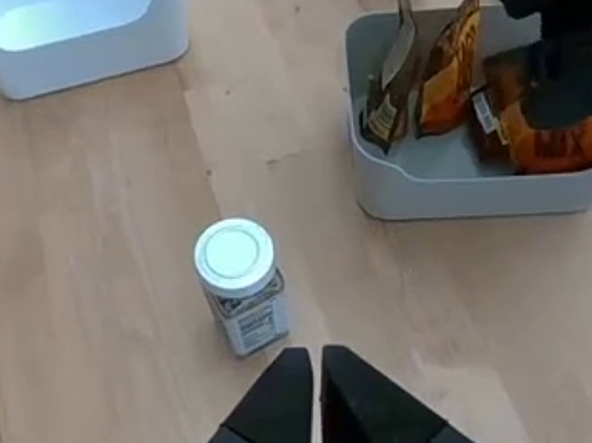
The distance from the camera to the packet at column 384, row 117 is 45.3 cm.
From the image, the width of the white-capped spice jar at column 235, row 249 is estimated at 4.3 cm.
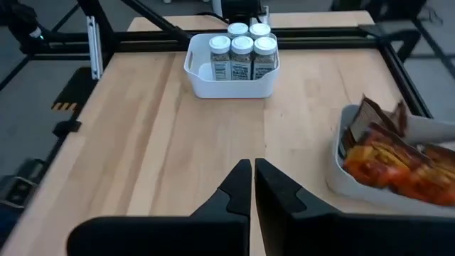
The distance from the camera to the white cap at column 220, row 41 is 46.8 cm.
From the image, the width of the white cap at column 220, row 41 is estimated at 4.2 cm.
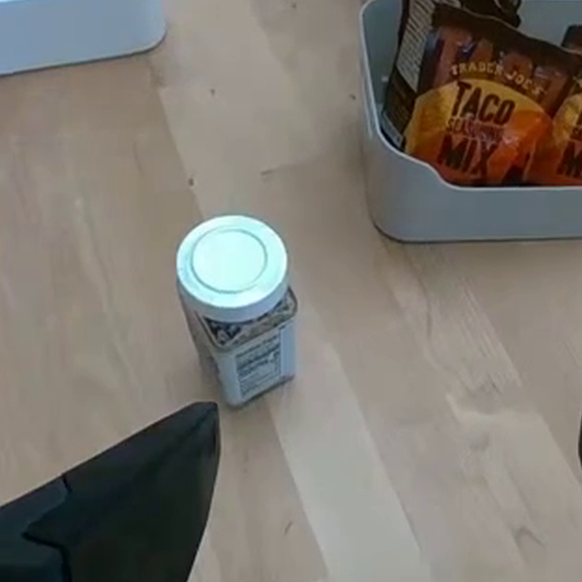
The distance from the camera to the packet at column 495, row 75 is 31.5 cm.
From the image, the width of the white-capped jar is estimated at 4.6 cm.
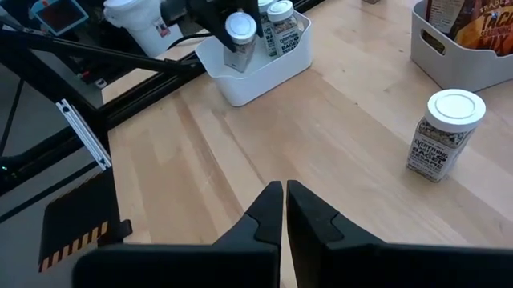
The distance from the camera to the white-capped jar at column 457, row 107 is 23.7 cm.
